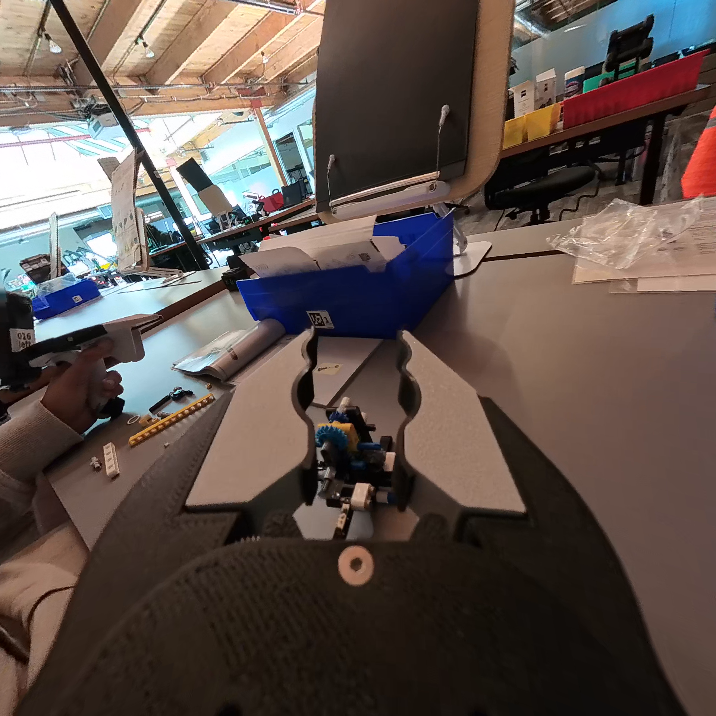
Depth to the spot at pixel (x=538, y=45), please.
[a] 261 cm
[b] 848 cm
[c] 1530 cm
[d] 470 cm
d
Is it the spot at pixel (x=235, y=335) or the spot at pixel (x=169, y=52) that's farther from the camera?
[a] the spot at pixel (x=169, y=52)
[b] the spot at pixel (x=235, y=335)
a
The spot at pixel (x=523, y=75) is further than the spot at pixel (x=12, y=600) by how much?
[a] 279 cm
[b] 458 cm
b
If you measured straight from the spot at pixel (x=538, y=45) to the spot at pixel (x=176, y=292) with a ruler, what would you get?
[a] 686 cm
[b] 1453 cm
a
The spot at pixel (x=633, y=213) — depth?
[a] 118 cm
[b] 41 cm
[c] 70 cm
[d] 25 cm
b
